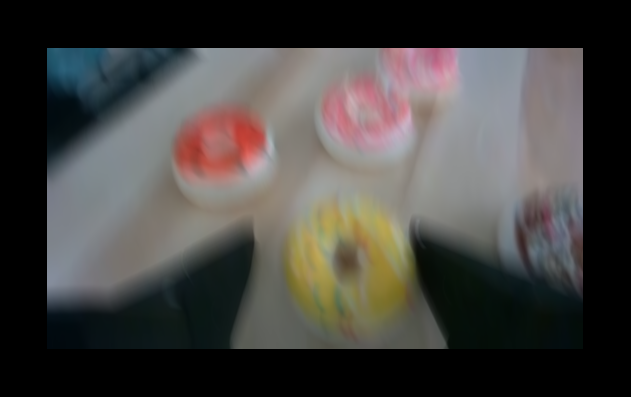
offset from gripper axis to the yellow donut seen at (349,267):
right by 2 mm, down by 2 mm
